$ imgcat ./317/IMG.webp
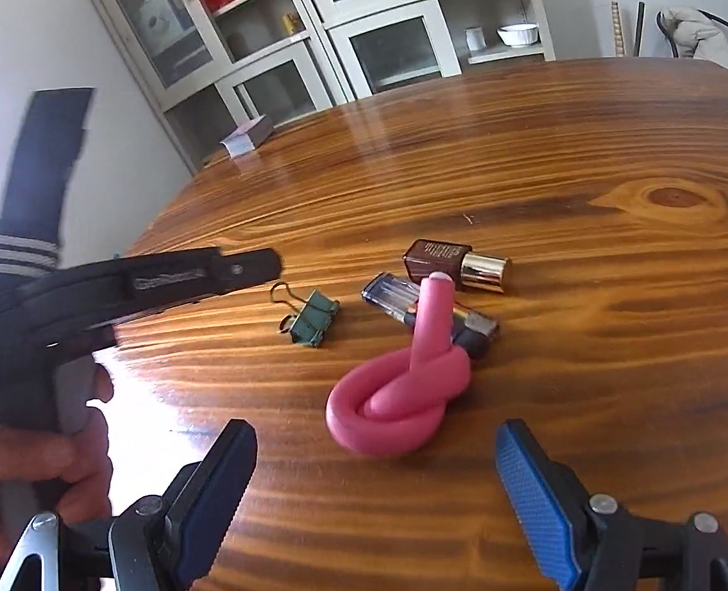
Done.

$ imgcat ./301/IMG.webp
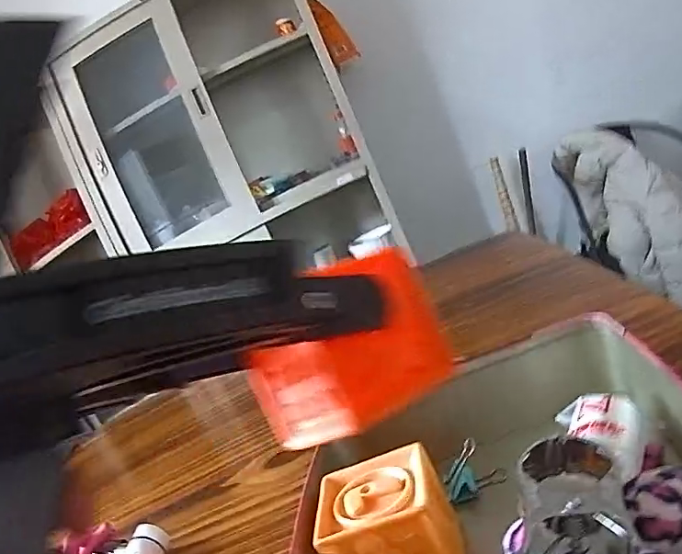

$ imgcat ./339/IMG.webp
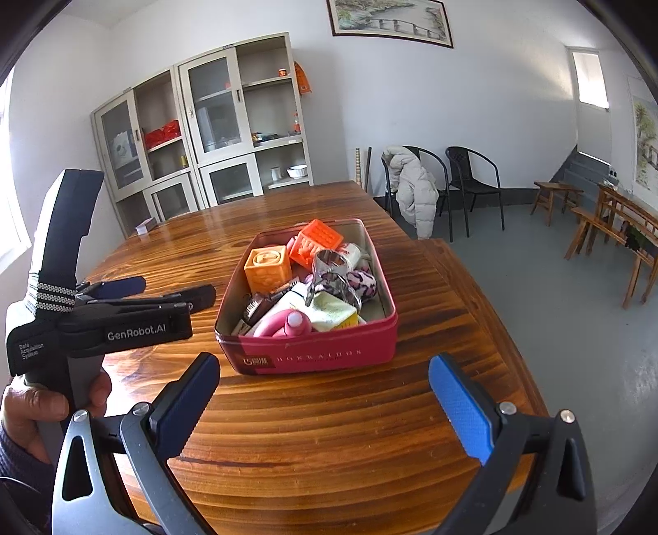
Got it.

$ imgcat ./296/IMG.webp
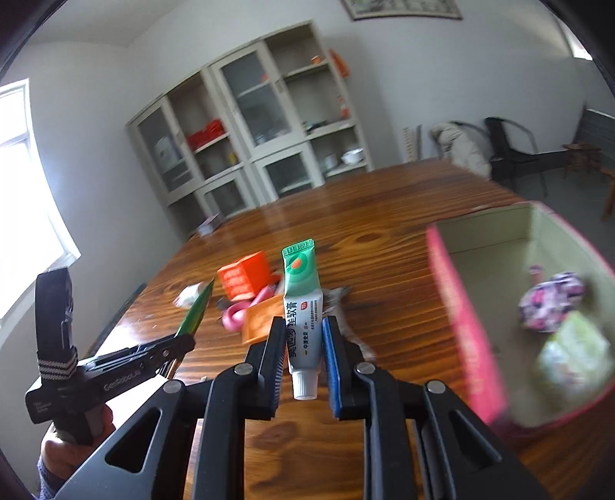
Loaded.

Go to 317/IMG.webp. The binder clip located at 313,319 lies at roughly 22.2 cm from the camera.
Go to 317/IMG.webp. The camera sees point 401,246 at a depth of 26.3 cm.
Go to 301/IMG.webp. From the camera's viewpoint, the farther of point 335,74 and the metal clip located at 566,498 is point 335,74.
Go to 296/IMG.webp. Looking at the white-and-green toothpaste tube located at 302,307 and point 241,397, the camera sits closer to point 241,397.
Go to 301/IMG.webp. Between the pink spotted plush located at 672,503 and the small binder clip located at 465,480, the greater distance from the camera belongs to the small binder clip.
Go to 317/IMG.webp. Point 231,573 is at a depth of 13.6 cm.
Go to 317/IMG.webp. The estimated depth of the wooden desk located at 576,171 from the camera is 25.8 cm.
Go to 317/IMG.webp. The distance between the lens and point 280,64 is 135.9 cm.
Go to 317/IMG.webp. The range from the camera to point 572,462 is 12.5 cm.
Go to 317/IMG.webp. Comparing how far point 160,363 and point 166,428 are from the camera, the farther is point 160,363.
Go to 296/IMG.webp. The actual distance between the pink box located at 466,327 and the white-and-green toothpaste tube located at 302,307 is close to 11.7 cm.
